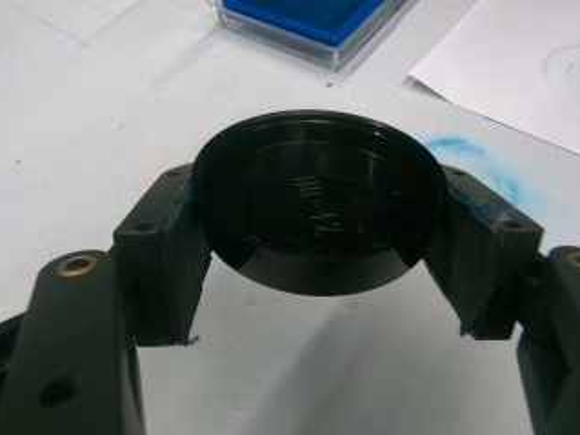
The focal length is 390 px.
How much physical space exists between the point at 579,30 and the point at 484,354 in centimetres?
17.6

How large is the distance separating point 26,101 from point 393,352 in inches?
9.48

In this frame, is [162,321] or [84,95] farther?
[84,95]

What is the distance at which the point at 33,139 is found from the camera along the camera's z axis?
211mm

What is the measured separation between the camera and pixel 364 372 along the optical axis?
5.12 inches

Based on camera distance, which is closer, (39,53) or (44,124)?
(44,124)

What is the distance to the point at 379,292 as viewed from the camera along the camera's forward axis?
0.470 ft

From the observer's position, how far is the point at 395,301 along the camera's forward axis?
0.461 ft

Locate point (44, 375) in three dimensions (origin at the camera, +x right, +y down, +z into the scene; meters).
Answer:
(-0.030, 0.019, 0.047)

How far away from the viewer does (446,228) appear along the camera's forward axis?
3.41 inches

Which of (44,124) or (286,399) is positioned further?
(44,124)

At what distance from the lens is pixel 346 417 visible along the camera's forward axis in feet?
0.41

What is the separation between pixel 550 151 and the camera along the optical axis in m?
0.16

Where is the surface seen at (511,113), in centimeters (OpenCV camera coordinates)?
(10.0, -4.7, 17.6)

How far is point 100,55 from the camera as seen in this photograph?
0.24 metres

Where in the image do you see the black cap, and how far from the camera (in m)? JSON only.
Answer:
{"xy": [320, 199], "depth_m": 0.095}

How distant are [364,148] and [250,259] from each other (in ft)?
0.14

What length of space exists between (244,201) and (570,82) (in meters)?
0.17
